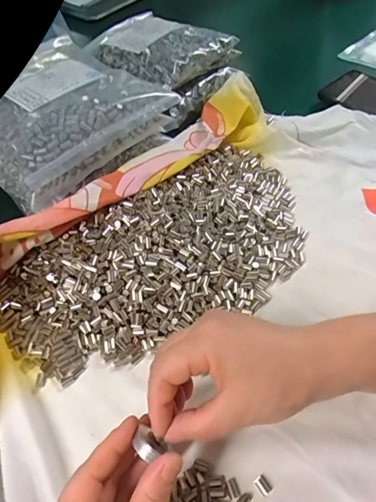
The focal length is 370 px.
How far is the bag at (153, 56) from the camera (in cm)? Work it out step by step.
Endpoints: (84, 48), (239, 54)
True size ≈ 20.2 cm
Size in pixels = sqrt((239 - 84)^2 + (54 - 48)^2) = 155 px
Depth = focal length * true size / size in pixels = 370 * 20.2 / 155 = 48.2 cm
